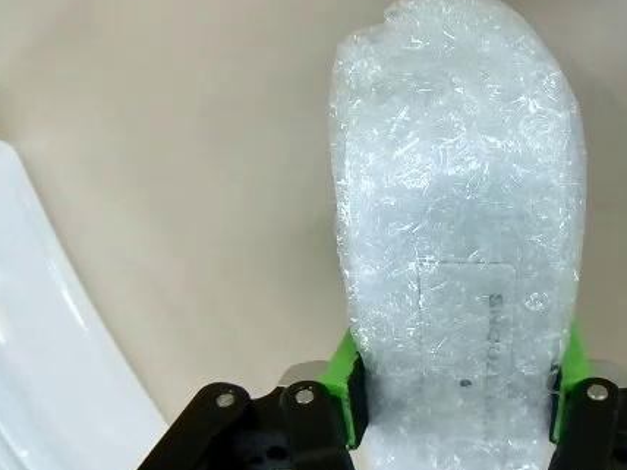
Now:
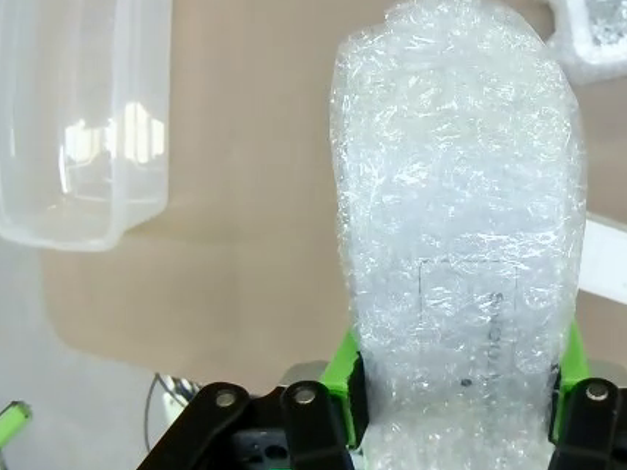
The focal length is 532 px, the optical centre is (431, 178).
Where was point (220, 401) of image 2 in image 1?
on the gripper
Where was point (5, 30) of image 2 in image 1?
out of view
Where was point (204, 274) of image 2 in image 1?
out of view
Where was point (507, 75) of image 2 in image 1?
moved
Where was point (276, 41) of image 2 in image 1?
[254, 296]
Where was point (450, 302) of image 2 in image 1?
moved
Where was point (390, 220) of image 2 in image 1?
moved
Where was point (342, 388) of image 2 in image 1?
on the gripper
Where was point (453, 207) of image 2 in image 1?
moved
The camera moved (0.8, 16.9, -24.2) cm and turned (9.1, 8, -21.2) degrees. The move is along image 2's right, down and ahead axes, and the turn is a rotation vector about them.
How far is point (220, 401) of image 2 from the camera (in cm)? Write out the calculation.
Match in image 1: it moves with the camera, so can't triangulate
Depth ≈ 9.8 cm
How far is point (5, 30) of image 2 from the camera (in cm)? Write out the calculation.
Match in image 1: out of view, so can't triangulate
Depth ≈ 41.2 cm
